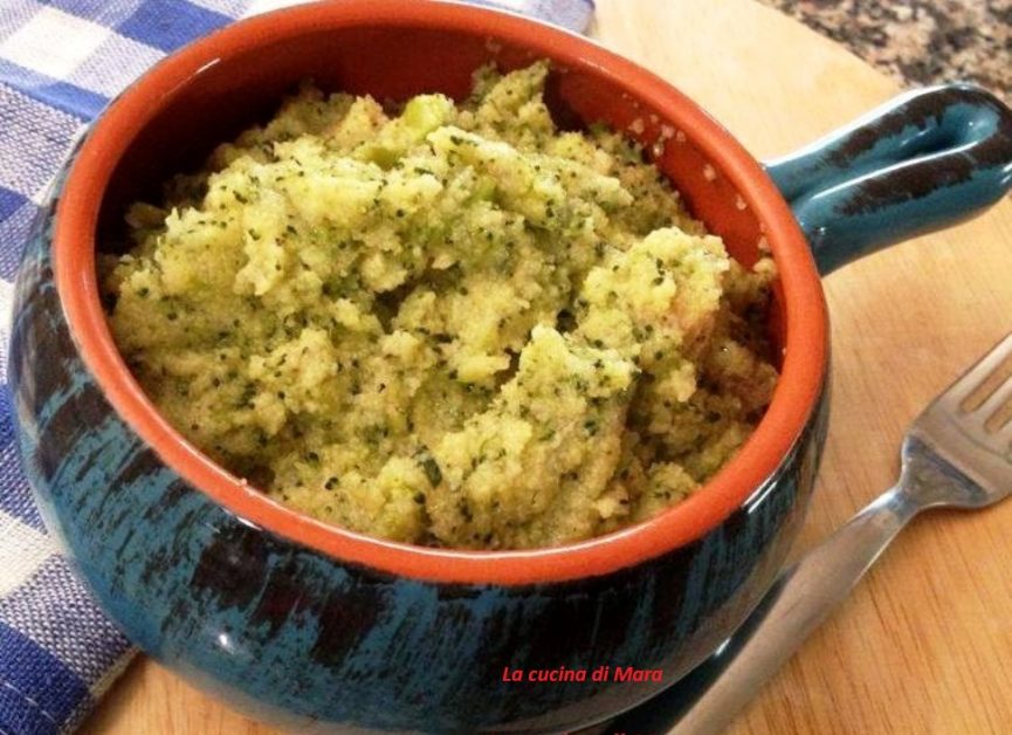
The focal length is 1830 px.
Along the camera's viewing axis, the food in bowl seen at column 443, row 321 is 32.7 cm out.
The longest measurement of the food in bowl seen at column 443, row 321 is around 12.0 cm.
